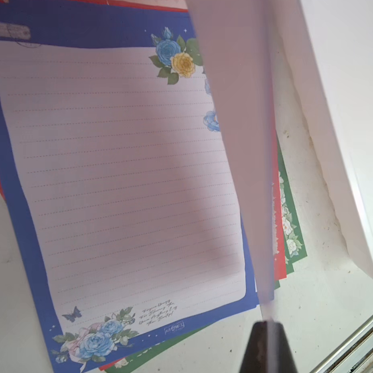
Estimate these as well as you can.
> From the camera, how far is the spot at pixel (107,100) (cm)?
22.2
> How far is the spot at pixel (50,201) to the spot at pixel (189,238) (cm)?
10.3
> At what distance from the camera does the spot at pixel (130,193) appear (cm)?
23.4
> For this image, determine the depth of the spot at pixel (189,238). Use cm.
24.7
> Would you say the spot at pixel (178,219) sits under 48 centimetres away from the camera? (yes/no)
Yes.
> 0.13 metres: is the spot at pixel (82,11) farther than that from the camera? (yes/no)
Yes.
